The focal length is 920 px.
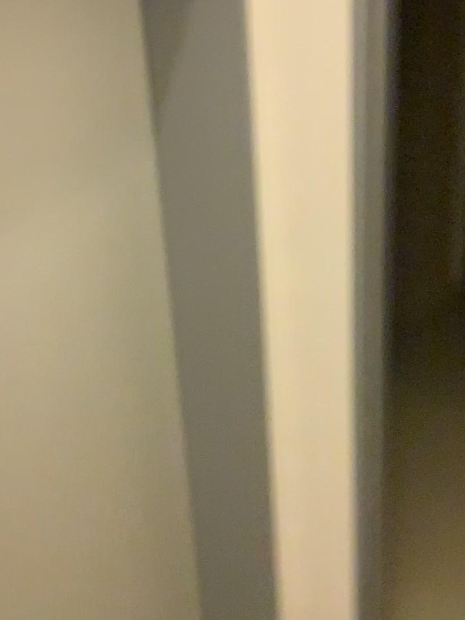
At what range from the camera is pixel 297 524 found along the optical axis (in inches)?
89.8

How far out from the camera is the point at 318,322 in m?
1.98

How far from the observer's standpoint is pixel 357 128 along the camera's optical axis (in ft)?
5.74

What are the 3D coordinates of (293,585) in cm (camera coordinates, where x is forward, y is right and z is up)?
(238, 15, -70)

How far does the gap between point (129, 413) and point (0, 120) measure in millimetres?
712

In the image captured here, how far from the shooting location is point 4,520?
4.90ft

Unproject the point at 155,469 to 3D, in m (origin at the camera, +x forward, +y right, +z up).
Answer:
(1.96, -0.16, -0.33)

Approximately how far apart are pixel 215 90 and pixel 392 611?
1.78 m

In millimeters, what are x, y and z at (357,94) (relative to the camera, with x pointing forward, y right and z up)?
(1700, 233, 401)

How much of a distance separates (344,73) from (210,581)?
49.6 inches

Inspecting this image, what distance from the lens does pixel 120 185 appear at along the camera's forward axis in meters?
1.68

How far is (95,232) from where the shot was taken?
62.4 inches

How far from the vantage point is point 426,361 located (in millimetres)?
3902

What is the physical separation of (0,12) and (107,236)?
47 cm

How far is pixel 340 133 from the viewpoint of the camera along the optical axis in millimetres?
1762

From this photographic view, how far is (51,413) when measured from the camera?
1.54 meters
